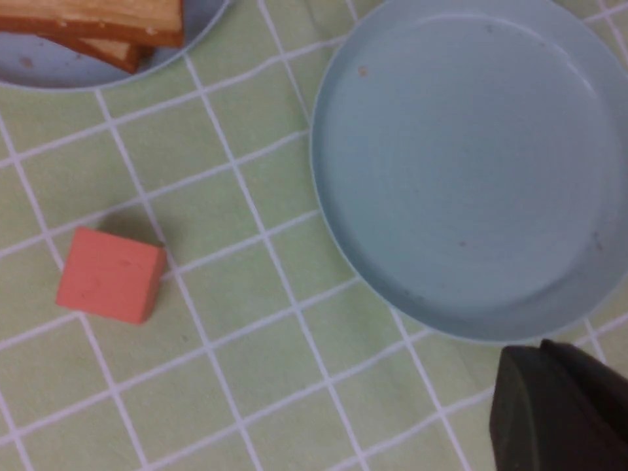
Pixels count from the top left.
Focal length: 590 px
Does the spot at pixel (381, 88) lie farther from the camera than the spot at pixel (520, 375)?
Yes.
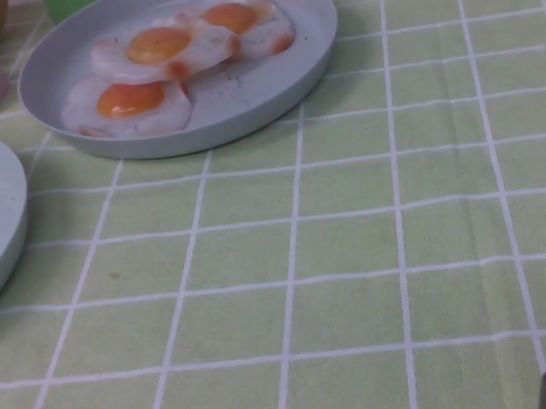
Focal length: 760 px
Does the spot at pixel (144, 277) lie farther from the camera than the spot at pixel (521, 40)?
No.
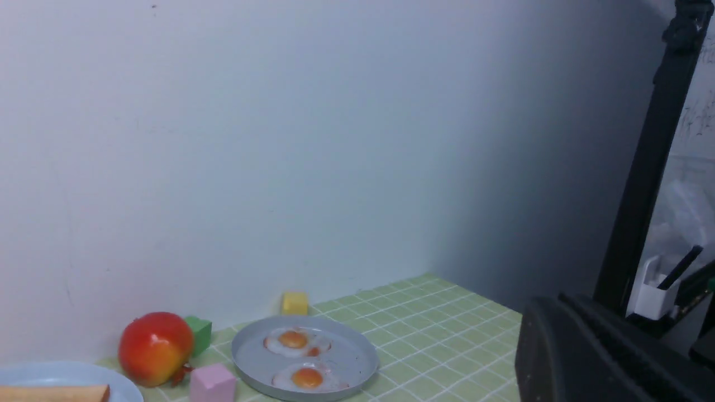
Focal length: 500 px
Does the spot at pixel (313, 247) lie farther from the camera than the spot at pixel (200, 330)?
Yes.
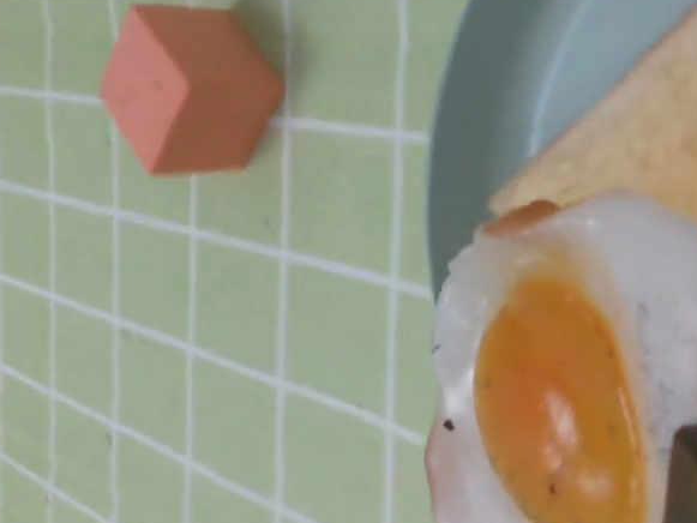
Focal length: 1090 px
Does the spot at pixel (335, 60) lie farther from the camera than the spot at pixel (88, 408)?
No.
